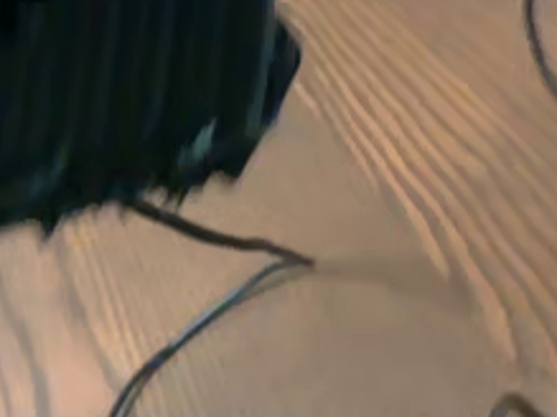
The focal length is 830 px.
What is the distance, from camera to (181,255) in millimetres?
519

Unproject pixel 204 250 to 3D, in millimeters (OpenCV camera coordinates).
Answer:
(-43, 26, 512)

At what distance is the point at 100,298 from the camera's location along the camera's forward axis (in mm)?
533

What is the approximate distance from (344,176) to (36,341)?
22.2 cm

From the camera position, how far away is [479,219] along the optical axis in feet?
1.405

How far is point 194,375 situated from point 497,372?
17.3 cm

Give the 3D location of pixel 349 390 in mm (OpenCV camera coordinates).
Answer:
(36, 91, 407)

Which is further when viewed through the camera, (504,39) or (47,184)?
(504,39)

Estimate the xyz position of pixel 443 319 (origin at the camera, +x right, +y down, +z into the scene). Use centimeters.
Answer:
(8.3, 5.5, 40.4)

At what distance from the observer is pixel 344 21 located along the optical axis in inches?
22.70

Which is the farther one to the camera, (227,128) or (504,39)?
(504,39)

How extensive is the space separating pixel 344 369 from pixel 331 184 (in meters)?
0.124

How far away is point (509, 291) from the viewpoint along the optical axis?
395mm

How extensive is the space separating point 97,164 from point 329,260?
15.94 inches

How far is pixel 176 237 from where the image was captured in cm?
53.0

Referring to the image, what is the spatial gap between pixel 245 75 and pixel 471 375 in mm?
343

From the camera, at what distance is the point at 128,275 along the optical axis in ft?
1.742

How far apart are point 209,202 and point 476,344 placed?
21.3cm

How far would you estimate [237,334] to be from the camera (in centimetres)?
46.3

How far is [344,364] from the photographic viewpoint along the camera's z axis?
16.41 inches
